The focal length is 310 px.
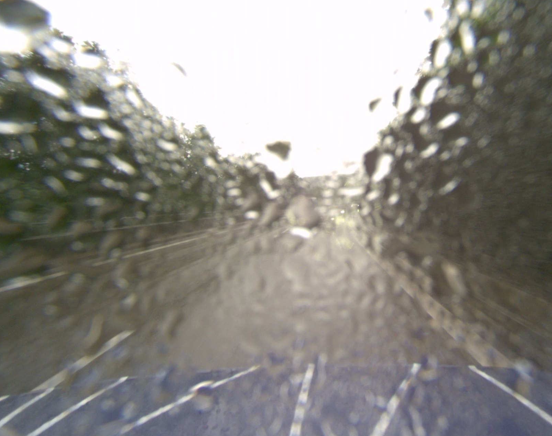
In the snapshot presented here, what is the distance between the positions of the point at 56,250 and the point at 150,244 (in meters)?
4.23

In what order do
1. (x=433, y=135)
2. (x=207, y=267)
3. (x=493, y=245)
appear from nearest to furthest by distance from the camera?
(x=493, y=245) < (x=207, y=267) < (x=433, y=135)

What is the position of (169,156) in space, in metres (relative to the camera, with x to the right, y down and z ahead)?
(-10.69, -6.40, 33.42)

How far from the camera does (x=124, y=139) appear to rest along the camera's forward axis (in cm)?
2570

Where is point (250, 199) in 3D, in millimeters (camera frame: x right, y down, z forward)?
(-3783, -3028, 50527)

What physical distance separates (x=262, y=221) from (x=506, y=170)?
27701mm

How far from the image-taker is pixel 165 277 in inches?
322

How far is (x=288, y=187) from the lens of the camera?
65.4m

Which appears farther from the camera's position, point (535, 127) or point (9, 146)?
point (9, 146)

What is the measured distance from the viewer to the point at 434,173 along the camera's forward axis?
9454 mm

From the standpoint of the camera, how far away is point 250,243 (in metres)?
14.6

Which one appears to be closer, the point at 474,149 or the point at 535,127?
the point at 535,127

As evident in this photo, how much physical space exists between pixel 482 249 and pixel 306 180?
73369 millimetres

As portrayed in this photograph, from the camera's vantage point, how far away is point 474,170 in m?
6.59

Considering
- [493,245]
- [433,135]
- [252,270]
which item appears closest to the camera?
[493,245]

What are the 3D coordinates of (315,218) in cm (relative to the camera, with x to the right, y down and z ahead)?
(281, 2, 2115)

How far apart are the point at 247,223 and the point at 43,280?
20.0 meters

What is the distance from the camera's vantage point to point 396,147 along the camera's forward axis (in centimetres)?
1774

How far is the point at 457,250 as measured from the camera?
6539 millimetres

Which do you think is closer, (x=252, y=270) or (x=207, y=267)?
(x=252, y=270)

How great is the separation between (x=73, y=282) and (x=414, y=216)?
396 inches

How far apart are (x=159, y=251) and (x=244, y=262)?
4962mm

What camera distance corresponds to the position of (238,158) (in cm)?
5192
